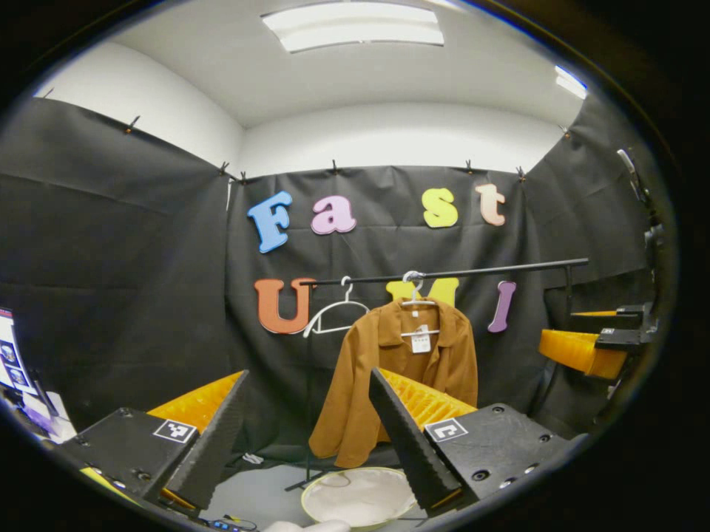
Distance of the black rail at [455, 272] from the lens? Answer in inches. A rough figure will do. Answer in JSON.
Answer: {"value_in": 21}
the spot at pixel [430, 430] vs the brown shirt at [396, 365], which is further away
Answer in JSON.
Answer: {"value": "brown shirt at [396, 365]"}
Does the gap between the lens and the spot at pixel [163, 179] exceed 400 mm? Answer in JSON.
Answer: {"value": true}
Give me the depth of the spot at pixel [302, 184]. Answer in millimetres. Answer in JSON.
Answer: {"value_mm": 1155}
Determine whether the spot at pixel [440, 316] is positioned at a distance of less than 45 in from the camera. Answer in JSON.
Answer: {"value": true}
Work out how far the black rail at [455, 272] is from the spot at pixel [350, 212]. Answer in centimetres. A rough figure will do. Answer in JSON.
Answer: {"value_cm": 70}
